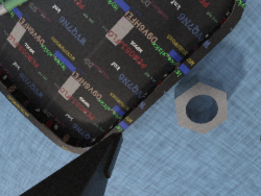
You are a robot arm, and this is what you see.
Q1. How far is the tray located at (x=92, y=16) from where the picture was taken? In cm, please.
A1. Around 15.2 cm

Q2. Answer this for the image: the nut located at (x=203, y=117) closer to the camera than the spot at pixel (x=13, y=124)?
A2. Yes

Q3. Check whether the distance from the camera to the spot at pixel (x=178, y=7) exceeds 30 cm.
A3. No

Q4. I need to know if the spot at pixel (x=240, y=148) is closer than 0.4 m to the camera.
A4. Yes

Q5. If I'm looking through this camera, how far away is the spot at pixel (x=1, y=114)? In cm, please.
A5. Around 20.1 cm

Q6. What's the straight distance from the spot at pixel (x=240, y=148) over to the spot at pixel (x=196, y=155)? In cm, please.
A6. Around 3.5 cm

